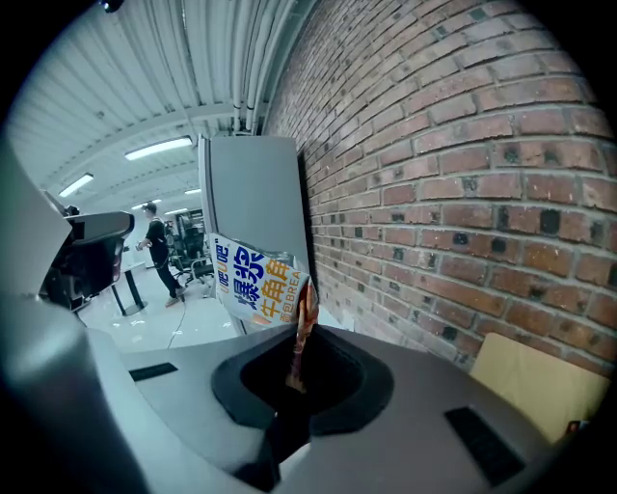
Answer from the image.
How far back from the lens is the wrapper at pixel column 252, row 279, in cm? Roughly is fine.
Around 12 centimetres.
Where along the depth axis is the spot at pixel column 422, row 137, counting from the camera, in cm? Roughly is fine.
24 centimetres, roughly.
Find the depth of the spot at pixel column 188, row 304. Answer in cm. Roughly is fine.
181 centimetres from the camera.
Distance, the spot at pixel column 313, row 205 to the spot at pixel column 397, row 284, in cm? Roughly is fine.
Around 64 centimetres.
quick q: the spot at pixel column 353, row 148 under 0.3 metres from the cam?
No.
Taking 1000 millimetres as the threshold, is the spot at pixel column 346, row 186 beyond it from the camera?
No.
